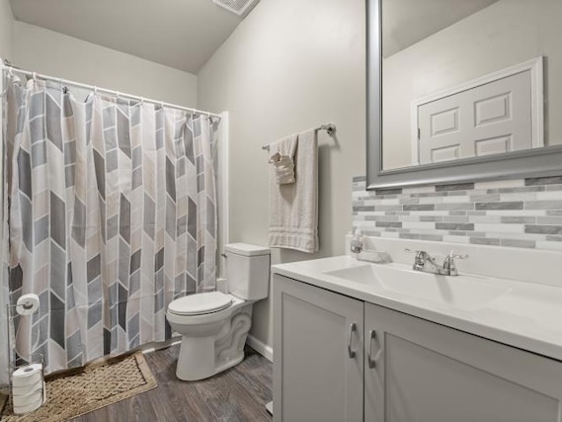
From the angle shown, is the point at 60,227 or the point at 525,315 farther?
the point at 60,227

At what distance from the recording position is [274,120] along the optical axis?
1.95 metres

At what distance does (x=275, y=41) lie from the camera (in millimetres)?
1954

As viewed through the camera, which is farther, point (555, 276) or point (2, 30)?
point (2, 30)

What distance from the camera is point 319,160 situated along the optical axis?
5.24 feet

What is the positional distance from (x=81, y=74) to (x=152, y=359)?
240 cm

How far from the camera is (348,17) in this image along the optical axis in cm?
144

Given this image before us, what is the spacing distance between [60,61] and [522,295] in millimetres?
3308

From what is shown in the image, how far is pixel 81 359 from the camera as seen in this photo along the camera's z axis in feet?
6.04

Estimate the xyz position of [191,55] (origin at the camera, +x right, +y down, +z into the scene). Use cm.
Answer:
(-85, -147, 271)

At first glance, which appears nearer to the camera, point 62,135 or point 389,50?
point 389,50

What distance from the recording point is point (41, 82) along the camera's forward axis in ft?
5.78

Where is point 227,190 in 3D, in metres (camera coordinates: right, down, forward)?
(-0.46, -0.18, 2.45)

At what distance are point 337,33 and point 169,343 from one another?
241 centimetres

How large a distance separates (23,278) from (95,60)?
6.27 ft

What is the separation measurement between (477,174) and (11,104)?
2.44 meters

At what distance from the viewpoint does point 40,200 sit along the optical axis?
5.63 feet

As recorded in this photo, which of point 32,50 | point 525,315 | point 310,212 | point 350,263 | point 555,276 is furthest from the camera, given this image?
point 32,50

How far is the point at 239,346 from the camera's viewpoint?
200 centimetres

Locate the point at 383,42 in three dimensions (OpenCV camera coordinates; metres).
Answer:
(0.47, -0.76, 1.28)

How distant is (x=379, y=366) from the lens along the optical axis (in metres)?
0.76

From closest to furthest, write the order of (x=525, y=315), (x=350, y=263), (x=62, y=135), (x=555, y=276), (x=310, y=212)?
(x=525, y=315)
(x=555, y=276)
(x=350, y=263)
(x=310, y=212)
(x=62, y=135)

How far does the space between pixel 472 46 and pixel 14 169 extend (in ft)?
7.72
